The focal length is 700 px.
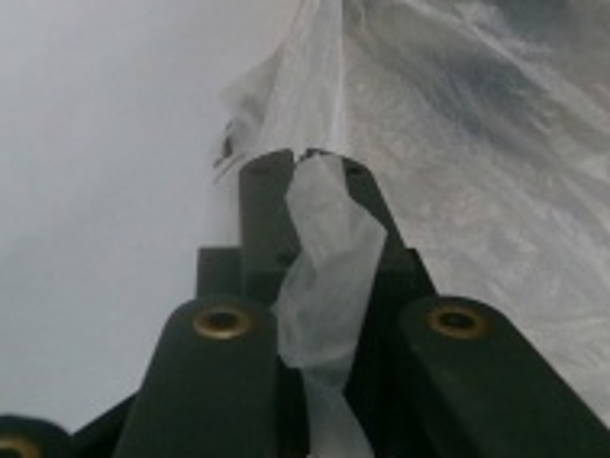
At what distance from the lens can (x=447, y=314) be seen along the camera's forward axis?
0.076 metres

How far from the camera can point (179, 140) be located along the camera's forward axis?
0.244 meters

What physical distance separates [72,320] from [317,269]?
0.439ft

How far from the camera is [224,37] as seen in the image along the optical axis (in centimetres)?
28.0

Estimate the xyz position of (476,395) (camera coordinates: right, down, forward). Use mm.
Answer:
(14, 14, 64)

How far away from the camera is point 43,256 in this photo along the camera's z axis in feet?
0.675

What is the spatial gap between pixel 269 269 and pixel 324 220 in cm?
1.3

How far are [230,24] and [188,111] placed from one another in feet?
0.183

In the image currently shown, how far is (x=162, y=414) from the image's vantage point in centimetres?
6.1

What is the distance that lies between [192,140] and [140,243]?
4.7 centimetres

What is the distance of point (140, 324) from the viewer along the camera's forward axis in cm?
20.1

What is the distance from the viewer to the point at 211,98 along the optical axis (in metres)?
0.258

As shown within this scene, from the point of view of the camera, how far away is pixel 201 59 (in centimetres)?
26.9

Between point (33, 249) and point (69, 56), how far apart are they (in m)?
0.088

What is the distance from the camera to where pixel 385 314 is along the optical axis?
83mm

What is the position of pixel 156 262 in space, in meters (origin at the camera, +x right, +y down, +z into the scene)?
(-0.046, 0.010, 0.213)

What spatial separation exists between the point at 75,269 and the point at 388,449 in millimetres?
149

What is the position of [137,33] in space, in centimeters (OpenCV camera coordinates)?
(-6.8, -7.8, 27.1)
